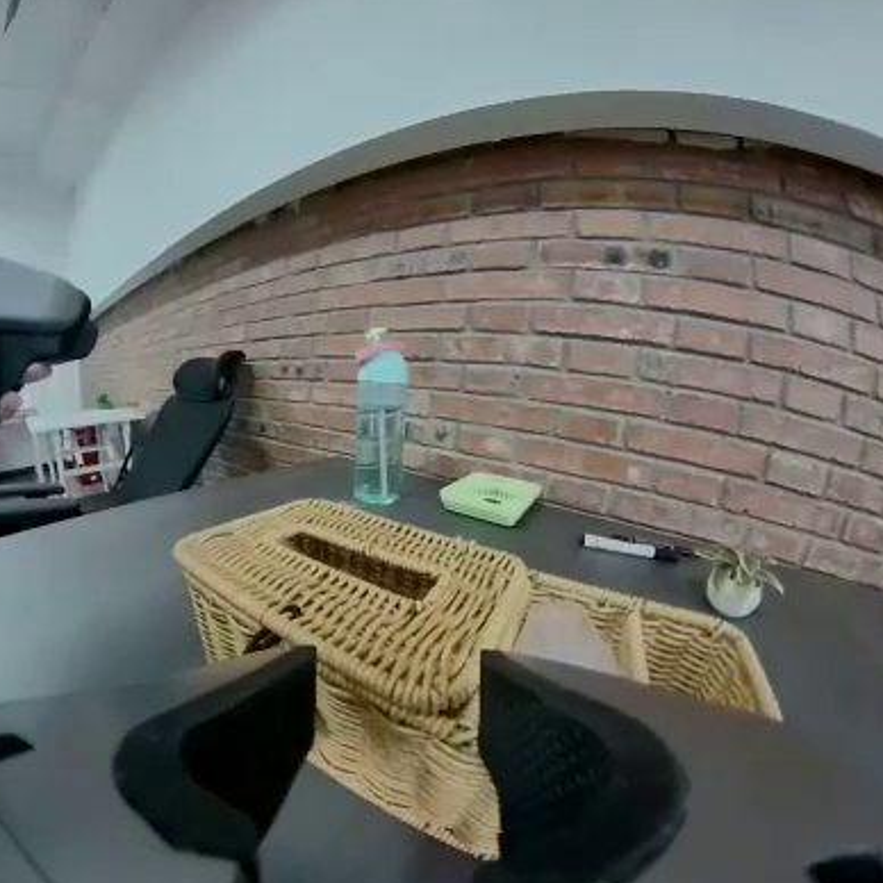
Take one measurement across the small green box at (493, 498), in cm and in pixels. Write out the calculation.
Actual size ≈ 13.5 cm
Edge pixels: (443, 489), (528, 505)
Size in the image = √((528 - 443)² + (505 - 489)²) = 86 px
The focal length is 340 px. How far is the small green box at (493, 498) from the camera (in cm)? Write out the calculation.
Depth = focal length · actual size / size in the image = 340 · 13.5 / 86 = 53.4 cm
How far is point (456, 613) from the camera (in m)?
0.155
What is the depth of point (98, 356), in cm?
215.6
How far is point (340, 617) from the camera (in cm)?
14.5
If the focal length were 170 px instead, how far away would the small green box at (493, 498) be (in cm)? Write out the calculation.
Depth = focal length · actual size / size in the image = 170 · 13.5 / 86 = 26.7 cm
